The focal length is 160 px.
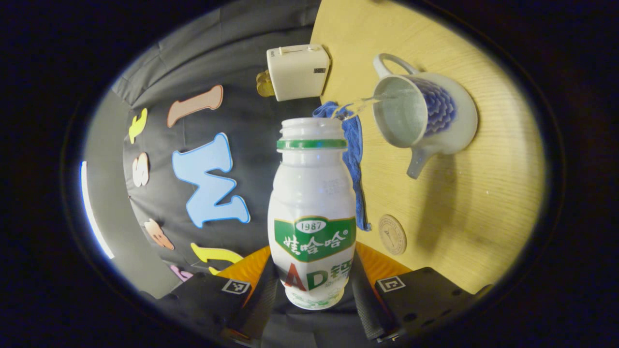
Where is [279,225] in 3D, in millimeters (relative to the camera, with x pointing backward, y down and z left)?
(-79, 30, 17)

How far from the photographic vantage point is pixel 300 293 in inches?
3.35

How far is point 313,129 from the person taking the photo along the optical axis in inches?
3.03

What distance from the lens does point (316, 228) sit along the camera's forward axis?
0.233 ft

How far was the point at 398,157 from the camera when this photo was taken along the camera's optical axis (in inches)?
8.25

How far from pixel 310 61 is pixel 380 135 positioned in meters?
0.30

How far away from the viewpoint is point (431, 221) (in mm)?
153

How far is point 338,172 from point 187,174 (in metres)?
0.68

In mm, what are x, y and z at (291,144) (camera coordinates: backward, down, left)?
(-77, -19, 10)

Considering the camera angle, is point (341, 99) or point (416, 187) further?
point (341, 99)

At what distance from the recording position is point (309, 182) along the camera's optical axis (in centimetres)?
7.5

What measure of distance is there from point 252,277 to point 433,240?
220mm

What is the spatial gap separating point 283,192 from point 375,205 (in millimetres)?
299

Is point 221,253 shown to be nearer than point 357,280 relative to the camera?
No

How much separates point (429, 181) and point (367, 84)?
8.34 inches

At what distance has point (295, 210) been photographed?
74mm

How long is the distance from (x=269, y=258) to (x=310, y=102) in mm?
579

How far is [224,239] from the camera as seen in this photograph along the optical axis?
534mm

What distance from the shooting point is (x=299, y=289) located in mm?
84

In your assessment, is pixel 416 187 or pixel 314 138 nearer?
pixel 314 138

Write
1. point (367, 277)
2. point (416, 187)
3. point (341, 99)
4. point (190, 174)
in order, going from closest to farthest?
1. point (367, 277)
2. point (416, 187)
3. point (341, 99)
4. point (190, 174)

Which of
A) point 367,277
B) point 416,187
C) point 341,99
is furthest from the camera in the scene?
point 341,99

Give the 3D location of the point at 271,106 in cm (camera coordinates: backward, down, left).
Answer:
(-50.0, -29.2, 14.3)
